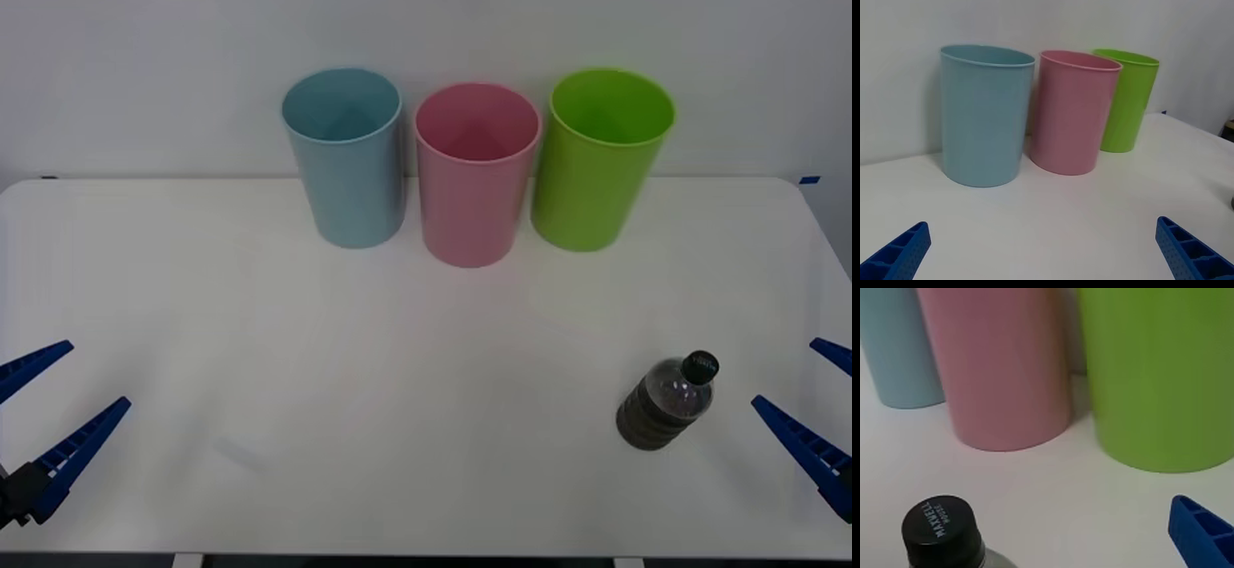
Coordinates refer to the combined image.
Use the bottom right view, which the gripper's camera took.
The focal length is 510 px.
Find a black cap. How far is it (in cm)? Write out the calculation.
Location: (941, 537)
Endpoints: (907, 551), (979, 532)
Span in the image = √((979 − 907)² + (551 − 532)²) = 74 px
Actual span ≈ 3.0 cm
Distance = focal length × actual span ÷ span in the image = 510 × 3.0 ÷ 74 = 20.7 cm
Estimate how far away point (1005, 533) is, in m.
0.449
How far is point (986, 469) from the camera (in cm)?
54.2
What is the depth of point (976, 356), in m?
0.524
